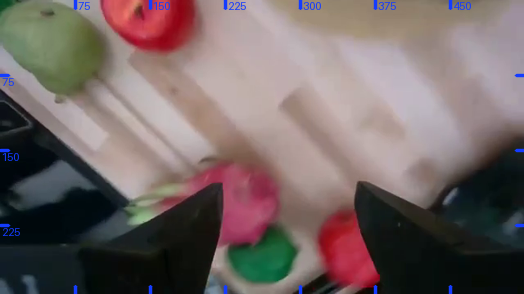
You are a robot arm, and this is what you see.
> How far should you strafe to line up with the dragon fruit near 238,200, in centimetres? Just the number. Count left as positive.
3.7
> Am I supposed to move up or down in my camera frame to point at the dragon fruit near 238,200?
down
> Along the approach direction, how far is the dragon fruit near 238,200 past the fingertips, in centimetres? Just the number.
12.7
